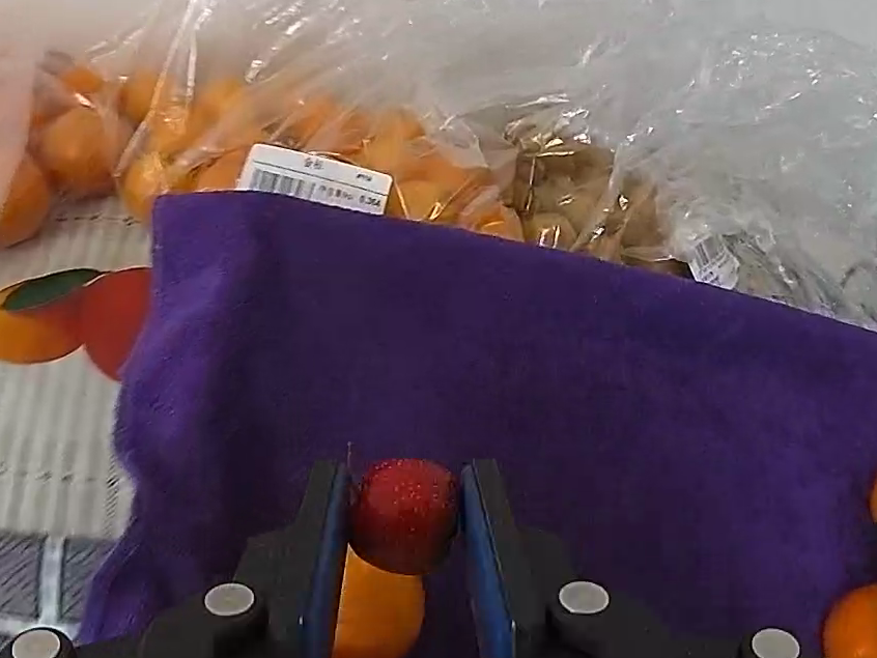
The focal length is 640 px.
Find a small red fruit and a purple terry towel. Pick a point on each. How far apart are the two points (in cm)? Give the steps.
Small red fruit: pixel (403, 514), depth ≈ 10.9 cm
Purple terry towel: pixel (703, 439), depth ≈ 22.7 cm
Offset across the image ≈ 11.8 cm
Depth offset = 22.7 - 10.9 = 11.8 cm
Total distance = √(offset across the image² + depth offset²) = √(11.8² + 11.8²) = 16.7 cm
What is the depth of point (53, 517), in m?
0.162
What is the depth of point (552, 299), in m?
0.229
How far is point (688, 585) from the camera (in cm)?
18.5
